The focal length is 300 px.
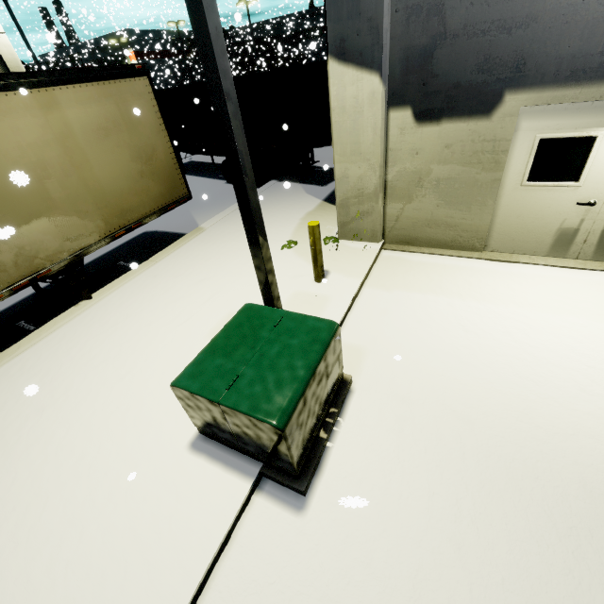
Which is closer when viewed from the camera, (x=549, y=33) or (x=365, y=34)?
(x=549, y=33)

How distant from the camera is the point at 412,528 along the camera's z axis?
2.73 metres

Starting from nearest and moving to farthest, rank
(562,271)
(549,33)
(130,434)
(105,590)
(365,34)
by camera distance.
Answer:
(105,590)
(130,434)
(549,33)
(365,34)
(562,271)

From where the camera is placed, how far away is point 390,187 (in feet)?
20.0

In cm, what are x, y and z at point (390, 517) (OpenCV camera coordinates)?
(82, 201, 282)

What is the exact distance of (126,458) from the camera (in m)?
3.46

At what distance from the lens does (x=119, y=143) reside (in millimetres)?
6137

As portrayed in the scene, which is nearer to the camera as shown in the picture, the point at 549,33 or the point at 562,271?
the point at 549,33

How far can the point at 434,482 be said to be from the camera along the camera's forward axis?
300 cm

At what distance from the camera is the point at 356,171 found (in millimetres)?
5977

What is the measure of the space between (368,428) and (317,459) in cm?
71

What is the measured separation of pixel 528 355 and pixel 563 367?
0.38m

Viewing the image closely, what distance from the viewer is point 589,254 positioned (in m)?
5.38

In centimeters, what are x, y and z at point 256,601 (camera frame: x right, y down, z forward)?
(-38, 246, 248)

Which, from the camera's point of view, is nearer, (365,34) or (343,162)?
(365,34)

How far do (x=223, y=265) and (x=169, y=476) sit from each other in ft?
14.7

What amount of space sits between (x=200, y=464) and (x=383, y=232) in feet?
18.4

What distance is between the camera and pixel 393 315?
16.4ft

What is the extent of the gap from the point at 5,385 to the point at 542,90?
30.0ft

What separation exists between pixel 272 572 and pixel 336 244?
544 centimetres

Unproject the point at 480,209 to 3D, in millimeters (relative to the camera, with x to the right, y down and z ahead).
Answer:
(3331, -1714, 5625)

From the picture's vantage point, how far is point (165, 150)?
709 centimetres

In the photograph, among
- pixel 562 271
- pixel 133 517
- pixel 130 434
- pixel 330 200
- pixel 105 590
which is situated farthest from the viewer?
pixel 330 200
